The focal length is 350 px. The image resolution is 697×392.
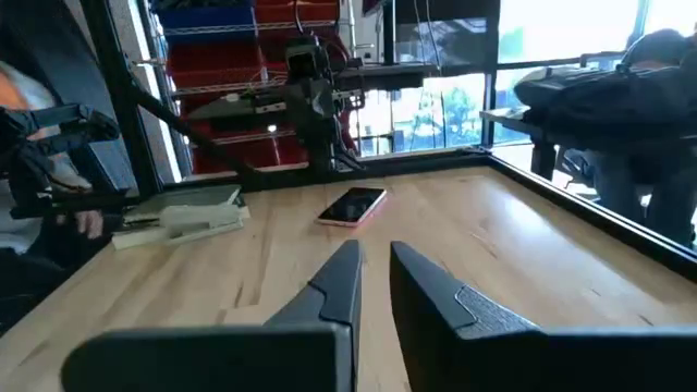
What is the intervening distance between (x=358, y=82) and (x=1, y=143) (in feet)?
2.184

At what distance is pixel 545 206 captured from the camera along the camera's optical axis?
56.6 centimetres

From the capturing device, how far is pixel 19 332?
1.245 ft

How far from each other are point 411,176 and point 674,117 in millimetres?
891

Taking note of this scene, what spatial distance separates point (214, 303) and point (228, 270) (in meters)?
0.070

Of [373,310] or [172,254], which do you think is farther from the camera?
[172,254]

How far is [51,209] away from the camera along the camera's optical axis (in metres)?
0.730

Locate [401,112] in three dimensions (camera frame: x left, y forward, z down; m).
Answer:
(-0.530, 3.599, -0.870)

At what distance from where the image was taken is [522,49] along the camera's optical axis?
11.591 ft

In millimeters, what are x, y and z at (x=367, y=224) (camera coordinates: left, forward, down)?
(-29, 554, 42)

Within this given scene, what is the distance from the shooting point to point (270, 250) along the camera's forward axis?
50.1cm

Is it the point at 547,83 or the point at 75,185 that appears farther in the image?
the point at 547,83

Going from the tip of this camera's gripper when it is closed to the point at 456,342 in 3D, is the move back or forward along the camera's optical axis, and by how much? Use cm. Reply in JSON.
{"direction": "back", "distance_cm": 5.2}

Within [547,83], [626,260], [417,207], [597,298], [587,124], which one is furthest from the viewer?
[547,83]

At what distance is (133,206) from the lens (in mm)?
732

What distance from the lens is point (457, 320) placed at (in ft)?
0.201

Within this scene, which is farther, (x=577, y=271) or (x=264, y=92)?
(x=264, y=92)

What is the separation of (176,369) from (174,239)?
22.71 inches

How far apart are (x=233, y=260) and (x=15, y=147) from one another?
534 millimetres

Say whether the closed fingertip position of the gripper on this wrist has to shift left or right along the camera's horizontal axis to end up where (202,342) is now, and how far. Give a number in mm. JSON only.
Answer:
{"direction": "left", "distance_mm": 25}

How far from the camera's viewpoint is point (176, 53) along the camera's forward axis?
245.0 centimetres

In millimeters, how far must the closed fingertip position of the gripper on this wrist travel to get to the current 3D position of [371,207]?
490

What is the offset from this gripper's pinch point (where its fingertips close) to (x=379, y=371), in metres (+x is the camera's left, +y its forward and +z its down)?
(-0.015, 0.186, 0.127)

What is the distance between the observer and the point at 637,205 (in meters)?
1.649

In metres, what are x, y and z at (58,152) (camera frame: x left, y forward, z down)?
(0.603, 0.724, -0.093)

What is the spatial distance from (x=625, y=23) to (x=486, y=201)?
4.044 m

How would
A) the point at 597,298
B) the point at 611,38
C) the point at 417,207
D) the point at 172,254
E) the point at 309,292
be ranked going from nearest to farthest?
the point at 309,292 < the point at 597,298 < the point at 172,254 < the point at 417,207 < the point at 611,38
